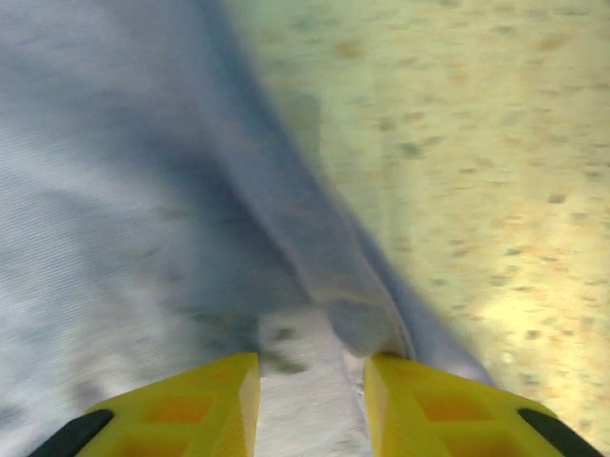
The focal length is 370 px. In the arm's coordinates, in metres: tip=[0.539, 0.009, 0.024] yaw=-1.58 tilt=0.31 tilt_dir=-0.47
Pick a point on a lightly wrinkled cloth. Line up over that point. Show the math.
Lightly wrinkled cloth: pixel (159, 228)
Going straight down, the gripper lands at: (309, 361)
Offset right in the picture ≈ -0.035 m
Offset up in the picture ≈ 0.037 m
Picture right, in the arm's axes = (cos(yaw), sin(yaw)) = (cos(-1.58), sin(-1.58)) = (-0.009, -1.000)
Picture up, in the arm's axes = (-sin(yaw), cos(yaw)) = (1.000, -0.009)
Move = offset right × picture right + offset up × picture up = -0.035 × (-0.009, -1.000) + 0.037 × (1.000, -0.009) = (0.037, 0.035) m
Goal = tip + move = (0.539, 0.009) + (0.037, 0.035) = (0.576, 0.044) m
Length of the move = √(0.037² + 0.035²) = 0.051 m
Lined up to begin with (within 0.02 m)? 0.051 ≥ 0.02, so no
